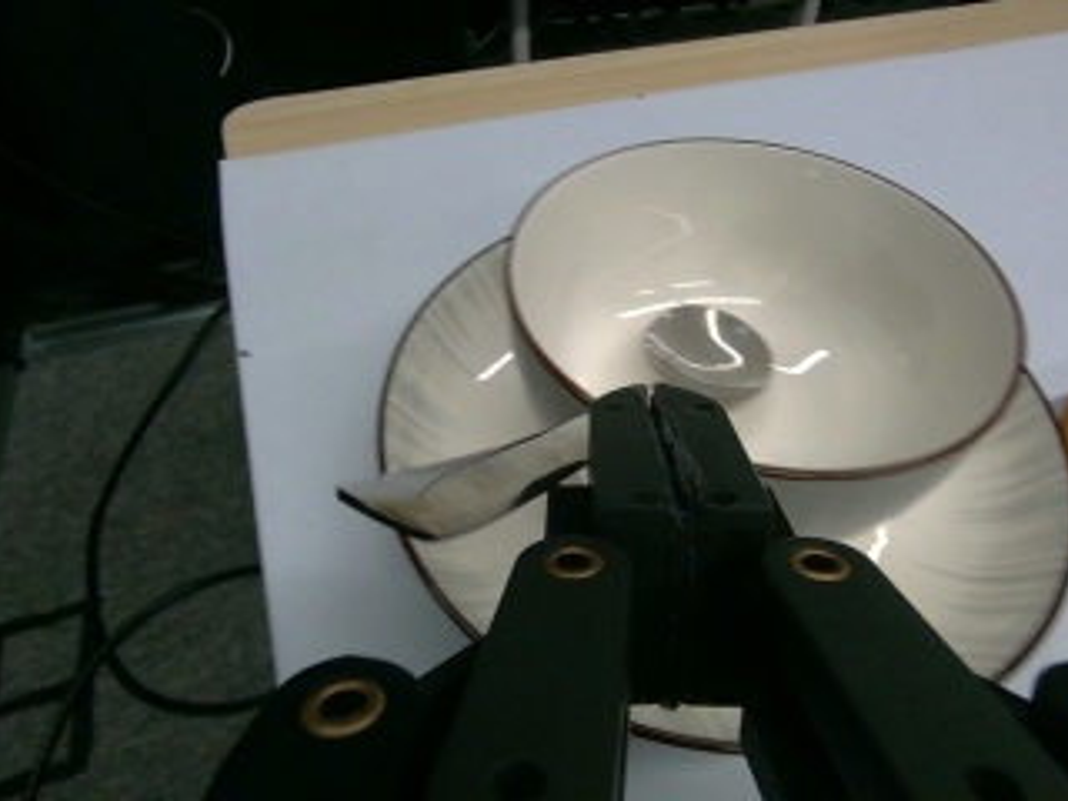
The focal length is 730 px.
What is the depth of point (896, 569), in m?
0.187
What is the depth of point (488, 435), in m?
0.209
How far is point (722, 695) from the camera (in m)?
0.082
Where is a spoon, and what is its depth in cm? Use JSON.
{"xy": [709, 352], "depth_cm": 20.2}
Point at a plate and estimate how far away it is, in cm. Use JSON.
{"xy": [962, 525], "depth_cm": 19.3}
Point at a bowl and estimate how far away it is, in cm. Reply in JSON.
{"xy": [745, 228], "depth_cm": 20.7}
